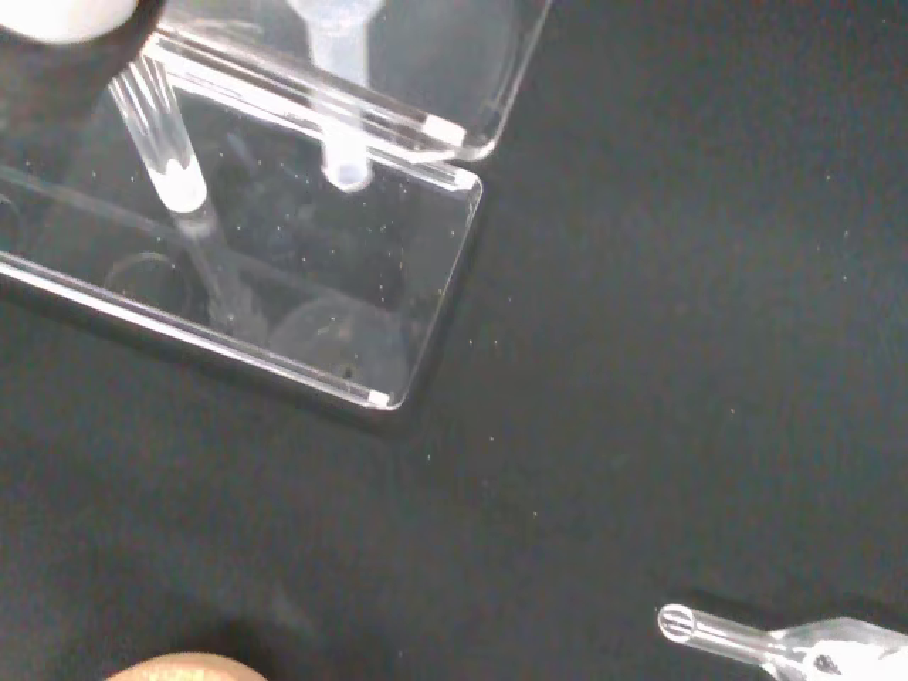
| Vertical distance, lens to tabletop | 30cm |
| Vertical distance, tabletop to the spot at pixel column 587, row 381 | 0cm |
